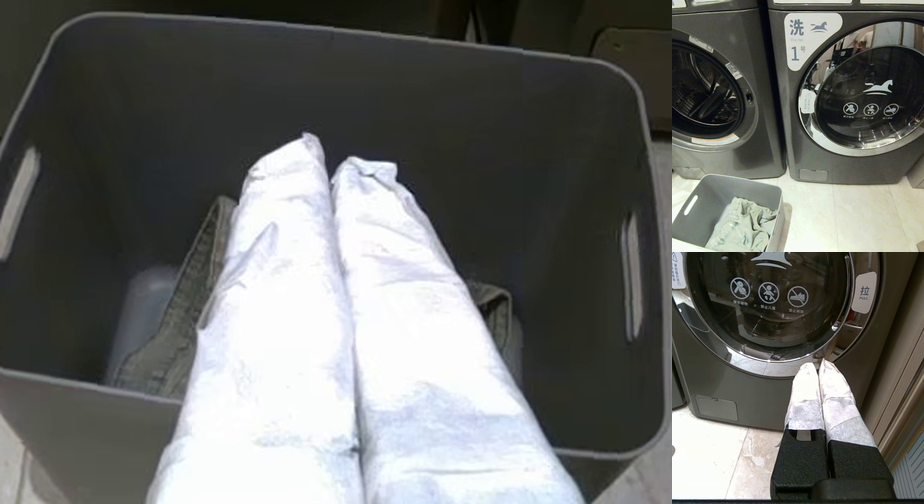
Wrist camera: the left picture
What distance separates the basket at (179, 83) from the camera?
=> 644 mm.
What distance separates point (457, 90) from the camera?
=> 627 mm.
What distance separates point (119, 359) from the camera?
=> 767 mm.
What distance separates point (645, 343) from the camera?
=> 512 mm.
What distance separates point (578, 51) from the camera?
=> 843 mm.
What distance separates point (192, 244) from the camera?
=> 779 mm.
